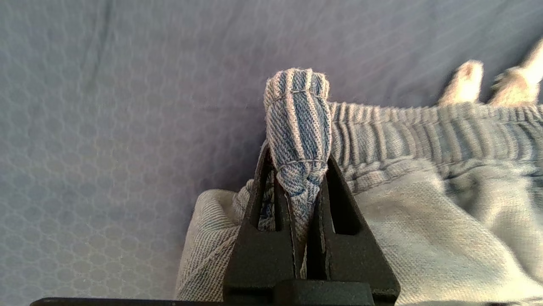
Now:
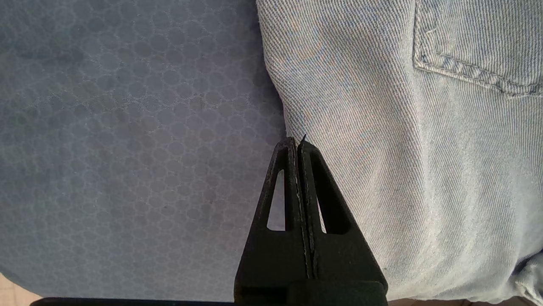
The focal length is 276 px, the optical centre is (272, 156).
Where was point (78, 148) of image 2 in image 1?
out of view
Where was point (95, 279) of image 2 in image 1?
out of view
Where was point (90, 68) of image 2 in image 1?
out of view
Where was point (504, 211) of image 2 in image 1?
out of view
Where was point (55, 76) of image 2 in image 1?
out of view
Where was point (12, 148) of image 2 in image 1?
out of view
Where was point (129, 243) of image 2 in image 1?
out of view
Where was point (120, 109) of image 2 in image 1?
out of view
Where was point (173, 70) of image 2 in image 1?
out of view
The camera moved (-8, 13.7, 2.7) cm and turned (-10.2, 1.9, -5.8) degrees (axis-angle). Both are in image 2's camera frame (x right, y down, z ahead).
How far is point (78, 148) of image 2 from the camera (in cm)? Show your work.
Match in image 1: out of view, so can't triangulate
Estimated depth ≈ 13.1 cm
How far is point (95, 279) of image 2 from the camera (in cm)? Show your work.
Match in image 1: out of view, so can't triangulate
Estimated depth ≈ 16.6 cm
